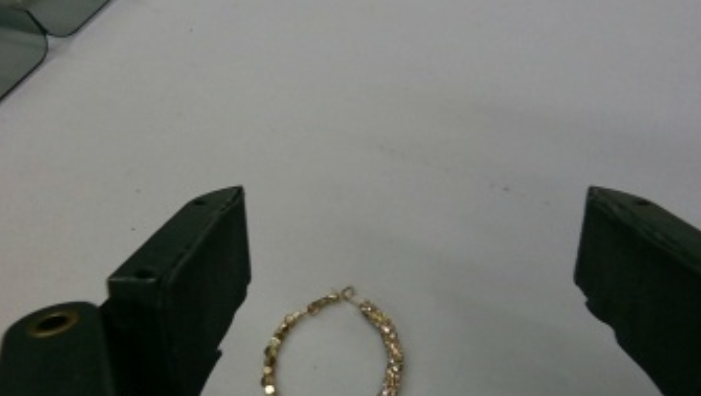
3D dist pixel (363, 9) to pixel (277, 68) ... 58mm
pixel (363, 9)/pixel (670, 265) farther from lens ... pixel (363, 9)
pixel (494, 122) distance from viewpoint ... 181mm
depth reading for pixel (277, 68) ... 224mm
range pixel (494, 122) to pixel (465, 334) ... 87mm
